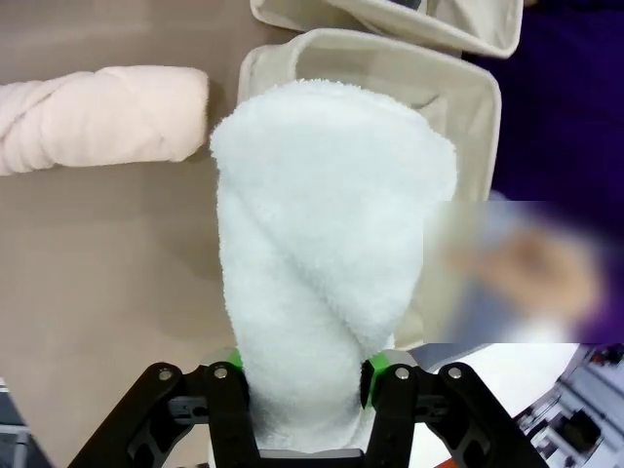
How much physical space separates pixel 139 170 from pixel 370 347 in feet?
0.894

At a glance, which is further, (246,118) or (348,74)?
(348,74)

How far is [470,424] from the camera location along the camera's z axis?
0.286 ft

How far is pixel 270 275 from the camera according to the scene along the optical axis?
0.323 ft

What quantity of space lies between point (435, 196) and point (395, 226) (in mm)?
15

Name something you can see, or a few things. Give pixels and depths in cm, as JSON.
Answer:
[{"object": "white towel", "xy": [331, 235], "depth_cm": 9.2}]

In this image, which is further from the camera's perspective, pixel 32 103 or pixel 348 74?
pixel 348 74

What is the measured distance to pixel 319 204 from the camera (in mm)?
90

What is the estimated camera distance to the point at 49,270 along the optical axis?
11.08 inches

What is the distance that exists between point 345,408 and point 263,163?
0.087m

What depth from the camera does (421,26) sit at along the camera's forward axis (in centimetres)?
22.9

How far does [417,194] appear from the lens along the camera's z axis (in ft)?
0.303

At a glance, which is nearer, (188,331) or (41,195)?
(41,195)

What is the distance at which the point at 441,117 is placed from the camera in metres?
0.355

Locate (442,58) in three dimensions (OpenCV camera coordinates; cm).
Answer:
(10.3, -14.6, 24.4)

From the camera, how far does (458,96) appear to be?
321mm

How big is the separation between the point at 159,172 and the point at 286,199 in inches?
10.08

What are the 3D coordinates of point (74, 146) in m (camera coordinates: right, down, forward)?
(-0.171, -0.068, 0.207)
